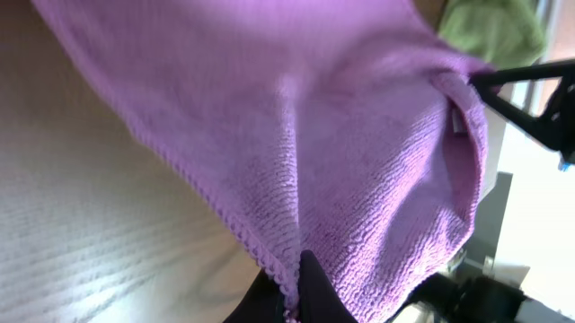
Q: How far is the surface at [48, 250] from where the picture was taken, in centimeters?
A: The depth is 16.7 cm.
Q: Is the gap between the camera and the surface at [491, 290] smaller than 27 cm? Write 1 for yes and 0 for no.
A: 0
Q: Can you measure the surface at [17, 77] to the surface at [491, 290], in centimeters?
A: About 55.3 cm.
